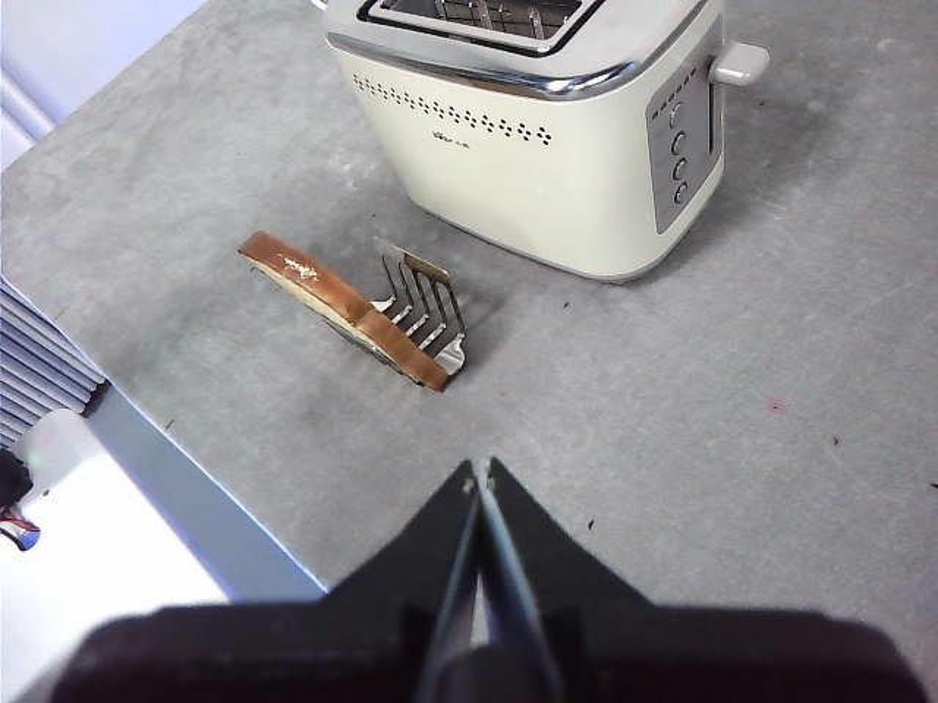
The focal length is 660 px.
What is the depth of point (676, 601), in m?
0.36
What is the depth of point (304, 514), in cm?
45.5
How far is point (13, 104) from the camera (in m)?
1.26
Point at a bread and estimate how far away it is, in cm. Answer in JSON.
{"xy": [317, 286], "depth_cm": 37.5}
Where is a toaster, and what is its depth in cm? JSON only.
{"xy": [551, 125], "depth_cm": 35.9}
